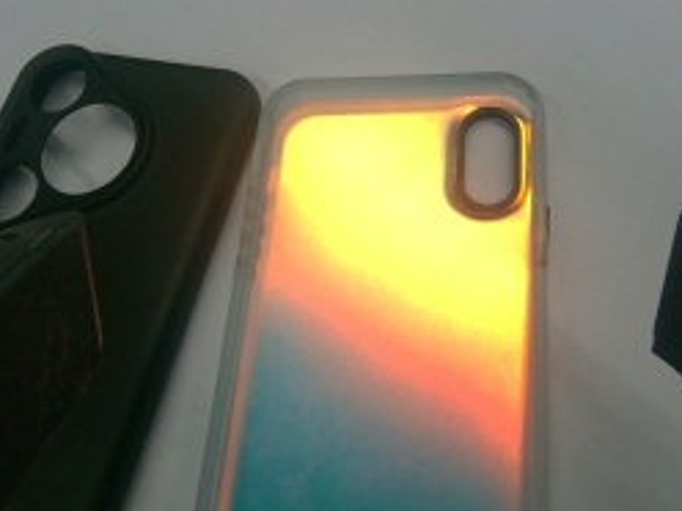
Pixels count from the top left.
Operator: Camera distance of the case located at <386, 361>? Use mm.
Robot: 143 mm.
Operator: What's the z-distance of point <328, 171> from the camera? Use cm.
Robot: 16.3 cm.
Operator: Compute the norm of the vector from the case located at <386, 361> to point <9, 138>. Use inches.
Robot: 5.0 in.
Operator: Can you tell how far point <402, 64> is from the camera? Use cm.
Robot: 17.4 cm.
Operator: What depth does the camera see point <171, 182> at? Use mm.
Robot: 159 mm.
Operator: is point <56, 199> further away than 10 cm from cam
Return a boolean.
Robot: True
